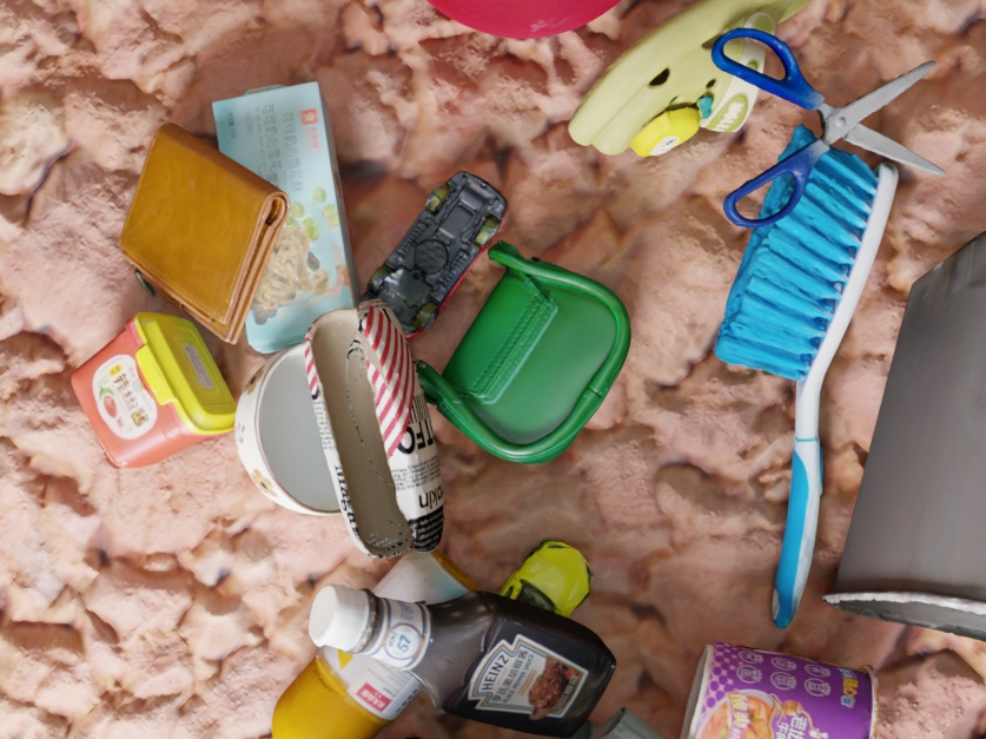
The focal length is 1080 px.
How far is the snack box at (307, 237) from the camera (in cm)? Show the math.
Edge pixels: (261, 88), (299, 343)
True size ≈ 17.6 cm
Apparent size = √((299 − 261)² + (343 − 88)²) = 258 px
Distance from the camera = focal length × true size / apparent size = 1080 × 17.6 / 258 = 73.7 cm
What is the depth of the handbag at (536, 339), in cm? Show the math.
Edge pixels: (583, 275), (476, 444)
True size ≈ 13.1 cm
Apparent size = √((583 − 476)² + (444 − 275)²) = 200 px
Distance from the camera = focal length × true size / apparent size = 1080 × 13.1 / 200 = 70.7 cm
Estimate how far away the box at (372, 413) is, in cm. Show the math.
Edge pixels: (343, 309), (401, 555)
True size ≈ 16.2 cm
Apparent size = √((401 − 343)² + (555 − 309)²) = 253 px
Distance from the camera = focal length × true size / apparent size = 1080 × 16.2 / 253 = 69.2 cm
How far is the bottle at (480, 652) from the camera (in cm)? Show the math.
Edge pixels: (310, 611), (607, 686)
True size ≈ 18.7 cm
Apparent size = √((607 − 310)² + (686 − 611)²) = 306 px
Distance from the camera = focal length × true size / apparent size = 1080 × 18.7 / 306 = 66.0 cm
